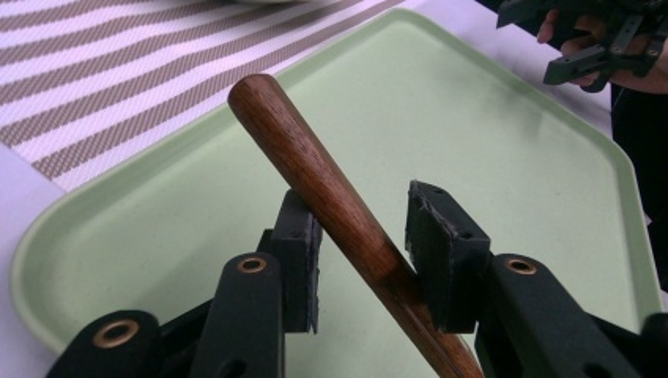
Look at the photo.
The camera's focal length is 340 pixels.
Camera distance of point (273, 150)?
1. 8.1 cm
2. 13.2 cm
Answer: 1
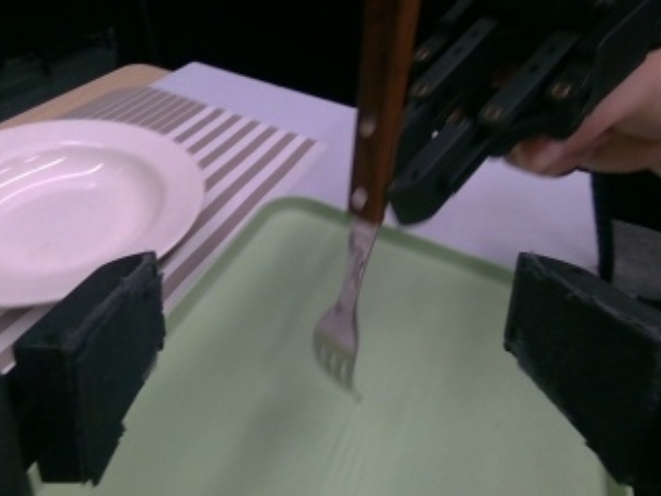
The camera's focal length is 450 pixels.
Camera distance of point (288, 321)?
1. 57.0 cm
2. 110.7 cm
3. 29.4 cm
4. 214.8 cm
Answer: 3
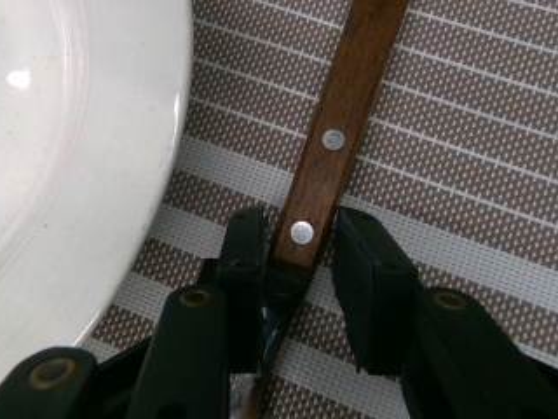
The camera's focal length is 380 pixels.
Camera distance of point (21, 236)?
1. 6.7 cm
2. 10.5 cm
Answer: 2
